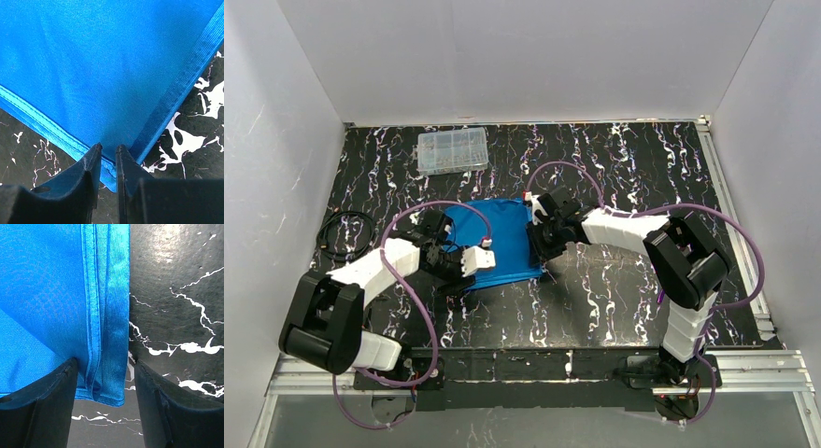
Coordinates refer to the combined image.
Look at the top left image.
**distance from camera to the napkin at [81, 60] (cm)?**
14.0 cm

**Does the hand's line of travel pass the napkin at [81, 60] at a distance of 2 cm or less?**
no

